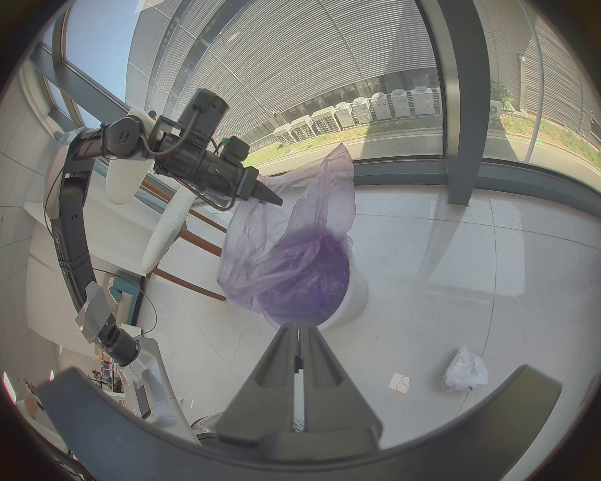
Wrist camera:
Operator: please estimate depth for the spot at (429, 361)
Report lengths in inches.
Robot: Around 10.7 in.
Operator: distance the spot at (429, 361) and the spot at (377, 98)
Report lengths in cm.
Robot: Around 74.9 cm.
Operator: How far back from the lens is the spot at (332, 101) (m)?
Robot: Around 0.441 m.
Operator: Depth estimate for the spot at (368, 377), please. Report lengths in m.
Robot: Around 0.334 m.
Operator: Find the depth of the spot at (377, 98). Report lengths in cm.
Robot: Around 38.4 cm.
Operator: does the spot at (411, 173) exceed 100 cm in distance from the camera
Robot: No.
